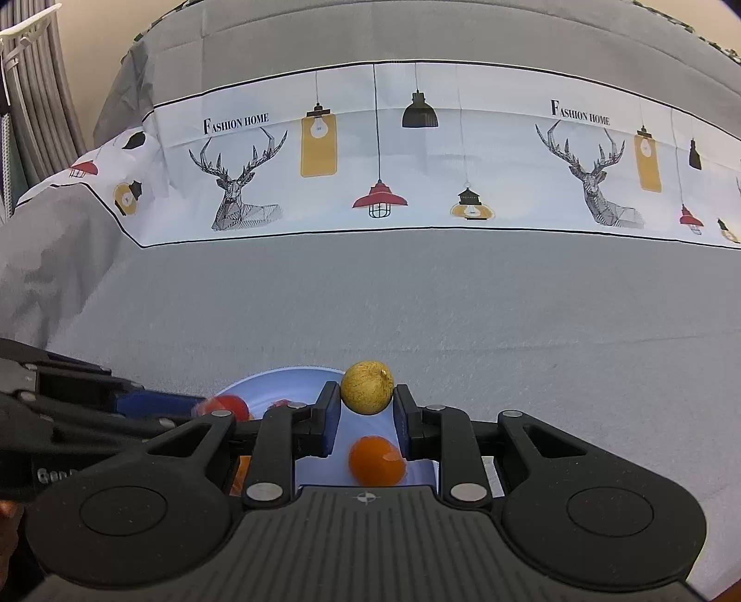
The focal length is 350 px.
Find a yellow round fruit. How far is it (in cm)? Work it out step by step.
Pixel: (367, 387)
Opposite edges: (367, 360), (367, 415)
Span in the image = 415 − 360 = 55 px
Real span ≈ 2.3 cm
Depth = focal length × real span ÷ span in the image = 350 × 2.3 ÷ 55 = 14.6 cm
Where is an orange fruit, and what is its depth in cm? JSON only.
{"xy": [376, 461], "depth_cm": 21.0}
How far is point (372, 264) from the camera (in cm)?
41.5
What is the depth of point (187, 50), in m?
0.457
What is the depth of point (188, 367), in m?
0.318
